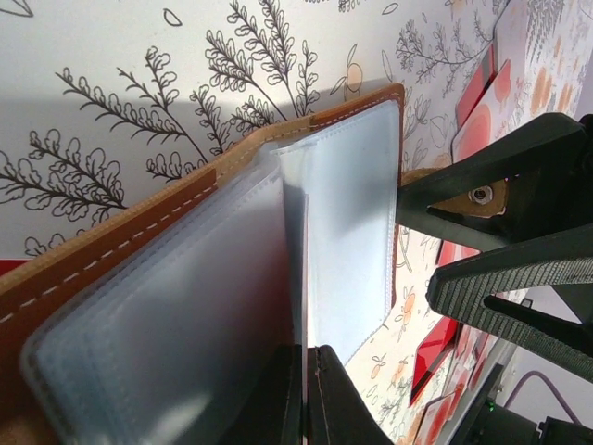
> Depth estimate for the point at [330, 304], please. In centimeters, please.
13.7 cm
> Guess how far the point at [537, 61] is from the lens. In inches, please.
12.6 in
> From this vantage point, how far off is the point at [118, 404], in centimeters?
6.3 cm
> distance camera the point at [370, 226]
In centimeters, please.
14.7 cm
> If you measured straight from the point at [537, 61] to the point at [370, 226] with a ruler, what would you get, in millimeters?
276 mm
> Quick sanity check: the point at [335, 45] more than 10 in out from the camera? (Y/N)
N
